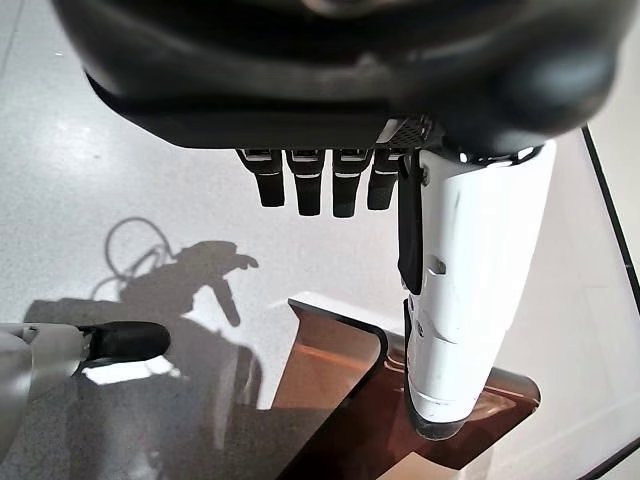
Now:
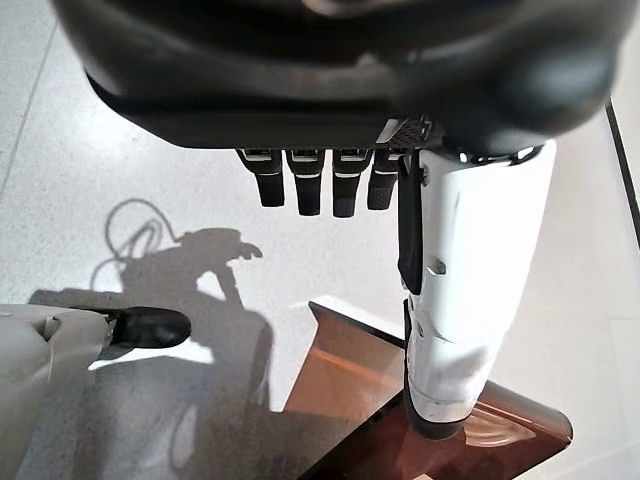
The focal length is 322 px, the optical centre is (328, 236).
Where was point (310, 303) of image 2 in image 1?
[290, 300]
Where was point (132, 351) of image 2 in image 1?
[112, 366]
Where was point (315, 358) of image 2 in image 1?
[299, 354]
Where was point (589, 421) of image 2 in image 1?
[574, 388]
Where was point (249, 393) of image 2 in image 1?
[235, 395]
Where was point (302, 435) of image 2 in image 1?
[292, 430]
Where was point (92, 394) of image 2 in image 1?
[75, 411]
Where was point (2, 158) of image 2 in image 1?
out of view
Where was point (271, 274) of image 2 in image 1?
[248, 276]
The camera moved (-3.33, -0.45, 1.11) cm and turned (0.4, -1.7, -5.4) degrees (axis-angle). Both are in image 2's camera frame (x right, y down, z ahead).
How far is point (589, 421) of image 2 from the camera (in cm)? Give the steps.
Same point in image 1: (574, 388)
Lens distortion: small
Corrected for the turn = (574, 388) rotated by (-0.4, 1.7, 5.4) degrees = (574, 418)
Disparity in x = 574 − 589 = -15 px
Pixels from centre = 574 − 328 = 246 px
Depth = (focal length × move right − pixels from centre × move ahead) ÷ disparity = (322 × (-3.33) − 246 × 1.11) ÷ (-15) = (-1072.26 − 273.06) ÷ (-15) = -1345.32 ÷ (-15) = 89.7 cm
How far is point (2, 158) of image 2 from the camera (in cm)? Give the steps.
Same point in image 1: out of view, so can't triangulate
Depth by eye ≈ 47.1 cm
